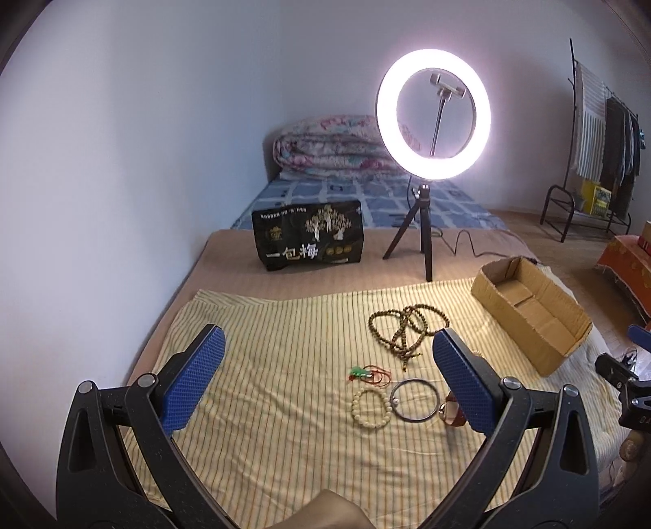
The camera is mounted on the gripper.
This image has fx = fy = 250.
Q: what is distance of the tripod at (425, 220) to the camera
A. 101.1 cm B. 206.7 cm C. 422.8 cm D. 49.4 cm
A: D.
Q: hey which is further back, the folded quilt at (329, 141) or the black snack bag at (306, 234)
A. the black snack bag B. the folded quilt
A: B.
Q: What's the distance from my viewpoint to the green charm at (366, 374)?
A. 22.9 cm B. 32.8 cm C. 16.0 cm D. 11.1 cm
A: B.
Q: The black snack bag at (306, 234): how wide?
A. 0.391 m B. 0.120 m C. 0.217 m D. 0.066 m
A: B.
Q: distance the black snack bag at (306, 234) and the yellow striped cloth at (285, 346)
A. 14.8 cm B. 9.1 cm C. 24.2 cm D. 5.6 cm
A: C.
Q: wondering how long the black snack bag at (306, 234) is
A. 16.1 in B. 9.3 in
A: B.
